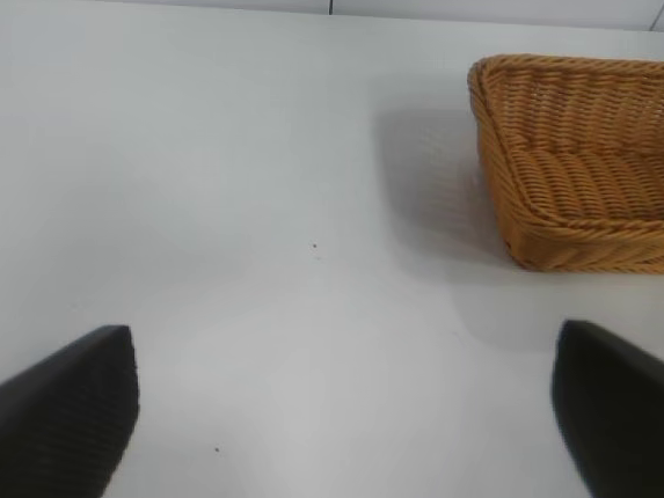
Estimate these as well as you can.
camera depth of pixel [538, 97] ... 505 mm.
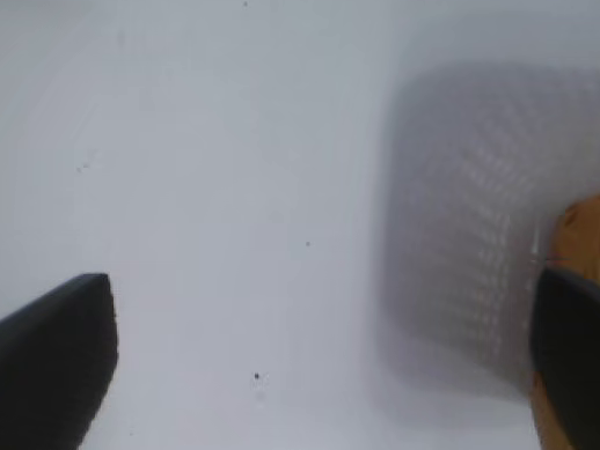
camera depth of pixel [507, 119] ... 289 mm.
